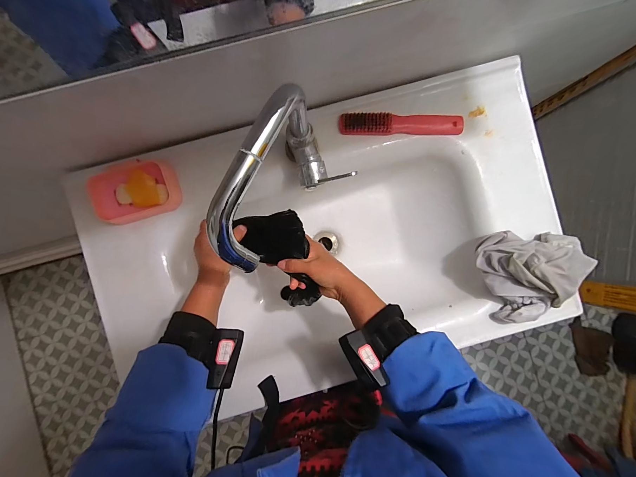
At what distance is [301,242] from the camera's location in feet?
1.366

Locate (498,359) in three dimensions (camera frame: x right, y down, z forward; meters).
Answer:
(0.805, 0.540, 1.205)

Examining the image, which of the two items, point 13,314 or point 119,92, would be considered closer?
point 119,92

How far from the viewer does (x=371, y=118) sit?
449mm

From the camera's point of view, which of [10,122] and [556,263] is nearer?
[556,263]

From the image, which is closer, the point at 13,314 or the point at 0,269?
the point at 0,269

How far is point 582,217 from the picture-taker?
691mm

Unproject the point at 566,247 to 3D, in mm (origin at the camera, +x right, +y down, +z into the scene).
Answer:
(395, 14, 428)

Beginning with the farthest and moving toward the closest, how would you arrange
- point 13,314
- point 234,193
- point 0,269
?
point 13,314 → point 0,269 → point 234,193

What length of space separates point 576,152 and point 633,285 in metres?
0.362

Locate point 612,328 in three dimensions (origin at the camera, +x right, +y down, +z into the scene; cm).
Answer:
(128.5, 39.2, 117.6)

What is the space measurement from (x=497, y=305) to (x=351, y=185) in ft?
1.159

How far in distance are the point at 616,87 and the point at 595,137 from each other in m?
0.111

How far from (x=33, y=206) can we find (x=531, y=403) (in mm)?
2519

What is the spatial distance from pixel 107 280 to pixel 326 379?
15.82 inches

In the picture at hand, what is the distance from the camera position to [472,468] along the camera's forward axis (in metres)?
0.205

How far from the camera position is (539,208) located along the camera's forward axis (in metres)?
0.473

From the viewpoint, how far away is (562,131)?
77.3 centimetres

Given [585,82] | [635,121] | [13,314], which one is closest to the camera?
[635,121]

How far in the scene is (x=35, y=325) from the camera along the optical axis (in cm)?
114.3

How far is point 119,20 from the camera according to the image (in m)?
0.346

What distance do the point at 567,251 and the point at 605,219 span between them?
0.363 meters

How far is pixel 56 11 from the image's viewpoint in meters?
0.323
